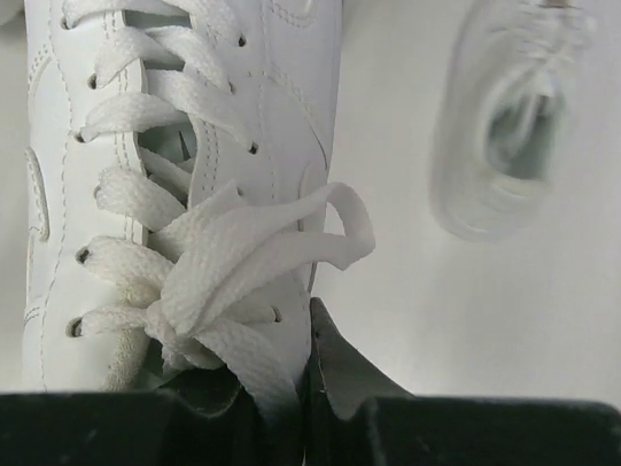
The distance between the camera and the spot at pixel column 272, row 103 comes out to 12 centimeters.
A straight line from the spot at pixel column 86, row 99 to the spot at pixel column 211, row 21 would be 4 centimeters long.
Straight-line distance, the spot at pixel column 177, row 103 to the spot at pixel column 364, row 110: 36 centimeters.
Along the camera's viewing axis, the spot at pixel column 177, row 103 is 10 centimeters out.
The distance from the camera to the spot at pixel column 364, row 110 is 44 centimeters.
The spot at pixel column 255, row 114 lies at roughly 11 centimeters from the camera.
